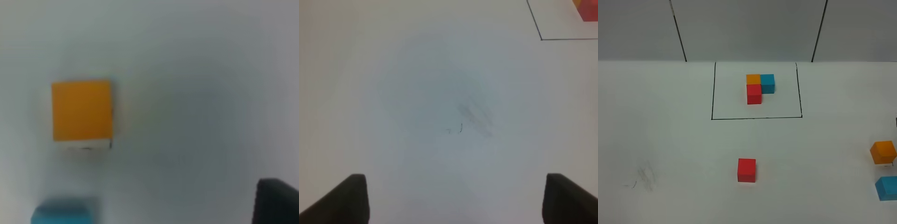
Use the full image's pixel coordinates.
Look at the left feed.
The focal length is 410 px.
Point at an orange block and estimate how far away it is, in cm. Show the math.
Location: (81, 111)
Edges: (52, 115), (113, 113)
Span in pixels = √((113 - 52)² + (115 - 113)²) = 61 px
True span ≈ 4.1 cm
Distance = focal length · true span / span in pixels = 410 · 4.1 / 61 = 27.6 cm
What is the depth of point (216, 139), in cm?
32.1
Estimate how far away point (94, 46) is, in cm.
32.5
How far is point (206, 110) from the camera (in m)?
0.324
